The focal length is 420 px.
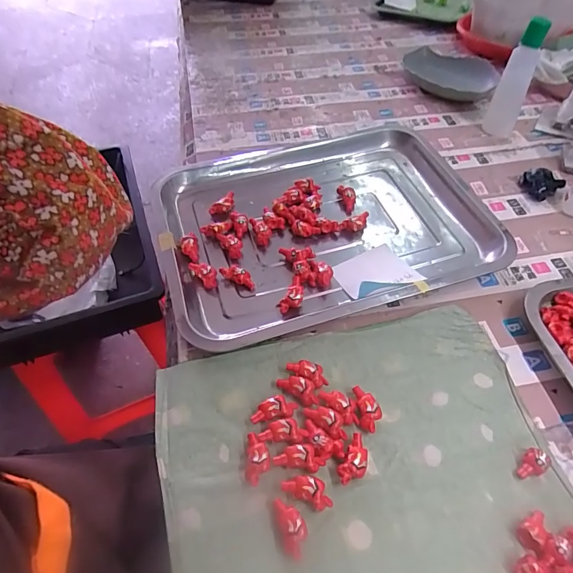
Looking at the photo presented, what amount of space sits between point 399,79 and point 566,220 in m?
0.359

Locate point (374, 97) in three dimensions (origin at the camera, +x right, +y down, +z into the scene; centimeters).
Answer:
(13.7, -29.7, 66.0)

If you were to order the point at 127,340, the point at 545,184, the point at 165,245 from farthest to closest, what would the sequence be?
the point at 127,340 → the point at 545,184 → the point at 165,245

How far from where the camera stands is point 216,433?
34.3 centimetres

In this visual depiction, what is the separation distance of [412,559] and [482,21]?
0.797m

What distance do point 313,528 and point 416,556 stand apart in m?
0.071

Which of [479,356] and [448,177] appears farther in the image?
[448,177]

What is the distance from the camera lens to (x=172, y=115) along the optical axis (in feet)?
6.698

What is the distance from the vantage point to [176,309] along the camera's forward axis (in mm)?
401

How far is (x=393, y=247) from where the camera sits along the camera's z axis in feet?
1.511

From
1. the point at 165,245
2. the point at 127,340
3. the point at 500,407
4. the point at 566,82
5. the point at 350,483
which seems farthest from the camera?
the point at 127,340

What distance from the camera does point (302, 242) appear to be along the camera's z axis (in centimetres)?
47.9

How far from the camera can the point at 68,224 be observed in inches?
7.12

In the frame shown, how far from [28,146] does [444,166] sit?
1.564ft

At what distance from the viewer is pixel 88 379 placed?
1.176 metres

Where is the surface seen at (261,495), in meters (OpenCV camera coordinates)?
(-0.019, 0.155, 0.315)

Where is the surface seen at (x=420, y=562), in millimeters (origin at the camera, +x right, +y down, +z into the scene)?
(91, 188, 290)

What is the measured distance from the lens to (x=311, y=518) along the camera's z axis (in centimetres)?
30.5

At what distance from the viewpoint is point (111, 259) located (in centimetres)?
77.4

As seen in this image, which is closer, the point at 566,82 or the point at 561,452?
the point at 561,452

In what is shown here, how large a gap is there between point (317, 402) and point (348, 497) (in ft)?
0.241

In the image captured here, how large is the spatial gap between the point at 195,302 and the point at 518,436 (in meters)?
0.315

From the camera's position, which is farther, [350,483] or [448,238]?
[448,238]
